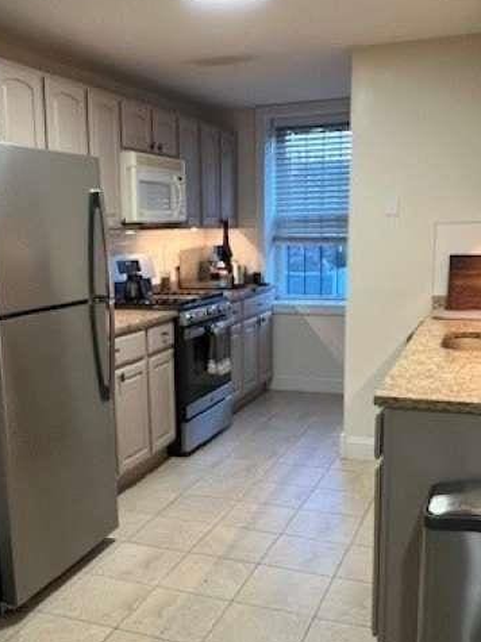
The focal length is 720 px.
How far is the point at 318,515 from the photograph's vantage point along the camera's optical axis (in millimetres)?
3420

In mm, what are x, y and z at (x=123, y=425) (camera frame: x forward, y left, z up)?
(3666, 606, -540)

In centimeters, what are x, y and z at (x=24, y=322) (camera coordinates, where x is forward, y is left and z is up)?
(251, 76, -1)

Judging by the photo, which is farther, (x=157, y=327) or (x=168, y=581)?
(x=157, y=327)

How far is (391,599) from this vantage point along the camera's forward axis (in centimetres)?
207

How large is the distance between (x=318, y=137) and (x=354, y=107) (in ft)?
6.08

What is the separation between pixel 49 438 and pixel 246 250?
3.73m

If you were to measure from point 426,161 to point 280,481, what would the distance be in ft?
6.27

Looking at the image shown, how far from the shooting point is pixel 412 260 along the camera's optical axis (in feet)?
13.5

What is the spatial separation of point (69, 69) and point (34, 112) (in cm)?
76

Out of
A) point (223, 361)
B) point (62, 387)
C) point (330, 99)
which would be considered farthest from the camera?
point (330, 99)

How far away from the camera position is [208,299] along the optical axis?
4.65 meters

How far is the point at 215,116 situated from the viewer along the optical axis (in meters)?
6.05

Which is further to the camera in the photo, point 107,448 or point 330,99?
point 330,99

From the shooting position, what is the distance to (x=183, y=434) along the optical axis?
4322 mm

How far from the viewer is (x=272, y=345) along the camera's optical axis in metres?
6.11

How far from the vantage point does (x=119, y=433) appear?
3611mm

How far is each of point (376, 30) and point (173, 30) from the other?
1.00m

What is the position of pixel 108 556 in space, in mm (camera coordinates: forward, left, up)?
(2989, 565, -1008)

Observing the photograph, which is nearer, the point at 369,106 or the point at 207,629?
the point at 207,629

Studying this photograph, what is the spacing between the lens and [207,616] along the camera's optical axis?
8.22 feet

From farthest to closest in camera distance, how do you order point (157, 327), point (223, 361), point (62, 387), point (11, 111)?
point (223, 361), point (157, 327), point (11, 111), point (62, 387)

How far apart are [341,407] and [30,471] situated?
11.2ft
